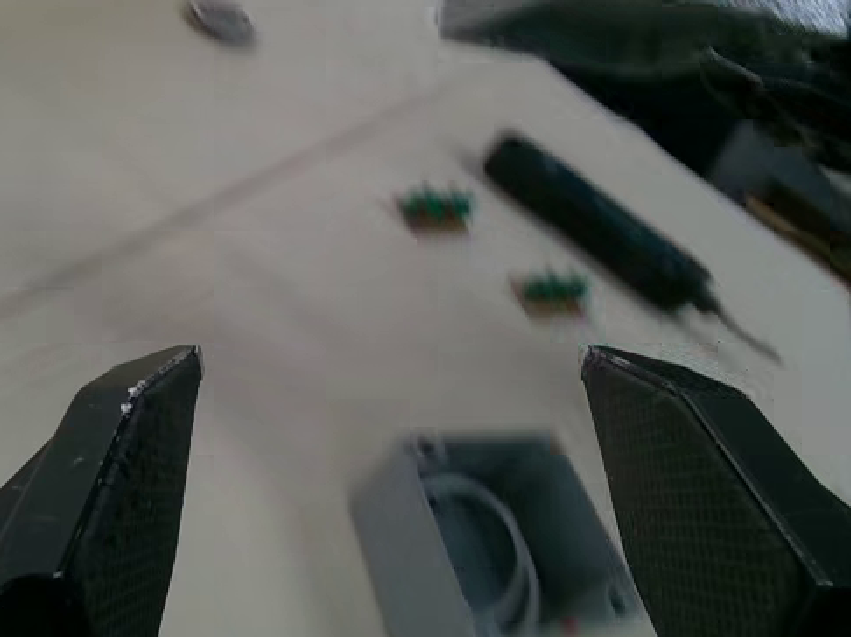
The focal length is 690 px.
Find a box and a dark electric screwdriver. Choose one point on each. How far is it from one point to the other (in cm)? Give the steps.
Box: at (494, 569), depth ≈ 24.2 cm
Dark electric screwdriver: at (601, 230), depth ≈ 43.8 cm
Gap in the image plane ≈ 18.4 cm
Depth gap = 43.8 - 24.2 = 19.6 cm
Distance = √(gap in the image plane² + depth gap²) = √(18.4² + 19.6²) = 26.9 cm
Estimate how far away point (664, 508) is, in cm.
7.9
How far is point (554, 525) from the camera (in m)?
0.245
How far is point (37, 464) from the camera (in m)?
0.067
